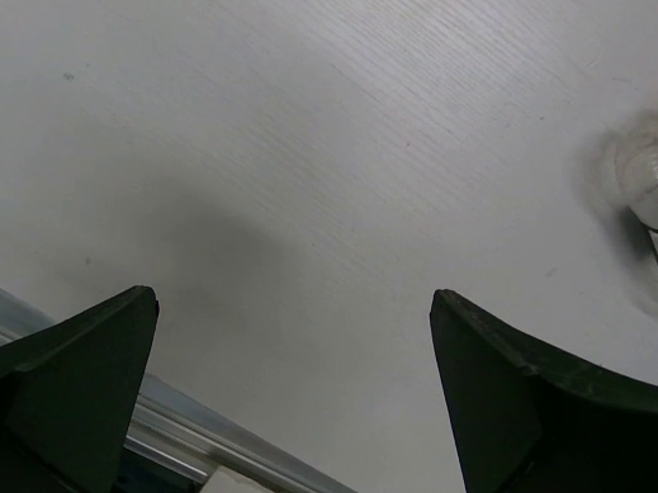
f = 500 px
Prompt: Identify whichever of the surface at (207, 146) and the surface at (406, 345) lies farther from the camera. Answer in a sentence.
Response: Between the surface at (207, 146) and the surface at (406, 345), the more distant from the lens is the surface at (406, 345).

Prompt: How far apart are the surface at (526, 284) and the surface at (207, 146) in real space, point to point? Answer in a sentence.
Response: A straight line from the surface at (526, 284) to the surface at (207, 146) would be 210 mm long.

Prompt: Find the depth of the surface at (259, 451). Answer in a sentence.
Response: From the look of it, the surface at (259, 451) is 339 mm from the camera.

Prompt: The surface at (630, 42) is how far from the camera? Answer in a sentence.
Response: The range from the camera to the surface at (630, 42) is 274 mm.

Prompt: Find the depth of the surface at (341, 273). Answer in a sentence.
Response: The picture puts the surface at (341, 273) at a depth of 303 mm.

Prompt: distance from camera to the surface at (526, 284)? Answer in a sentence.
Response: The surface at (526, 284) lies at roughly 314 mm from the camera.

